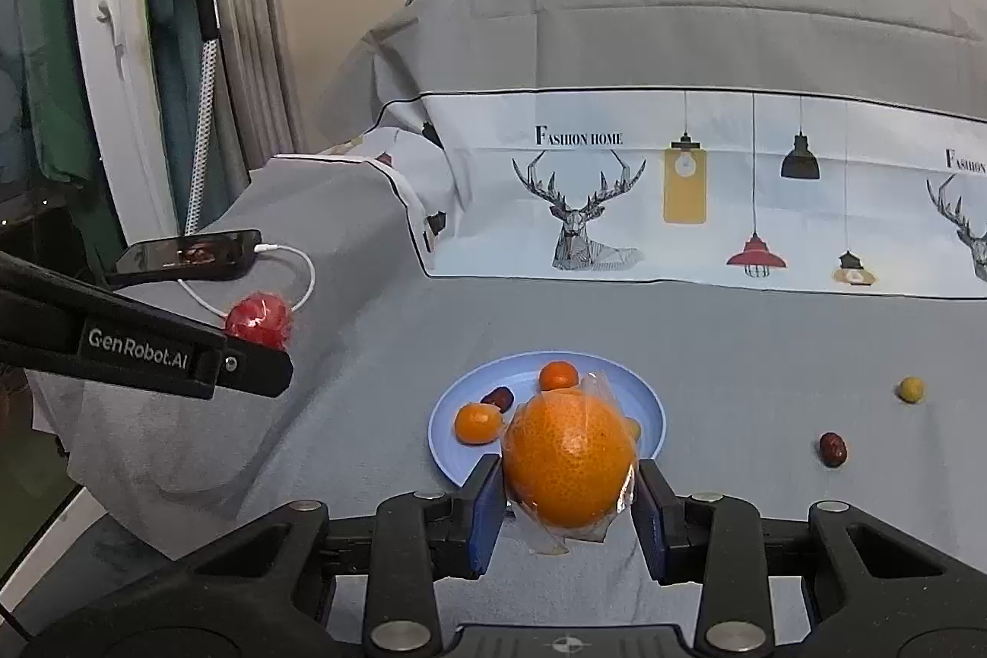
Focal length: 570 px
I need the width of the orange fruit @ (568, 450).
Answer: around 3.1 cm
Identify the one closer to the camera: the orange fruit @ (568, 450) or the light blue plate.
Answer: the orange fruit
